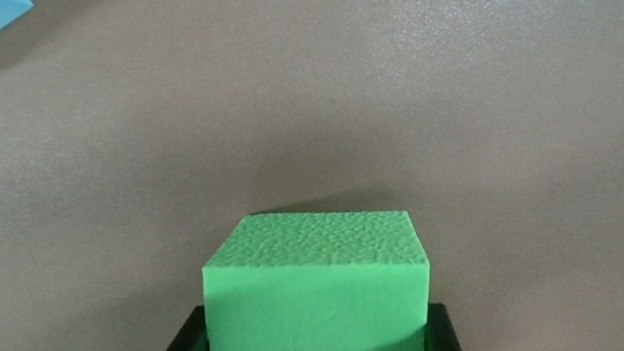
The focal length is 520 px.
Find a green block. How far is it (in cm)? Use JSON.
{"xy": [316, 297], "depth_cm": 13.6}
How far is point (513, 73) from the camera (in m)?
0.191
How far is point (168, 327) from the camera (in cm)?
19.7
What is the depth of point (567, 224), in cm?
19.6
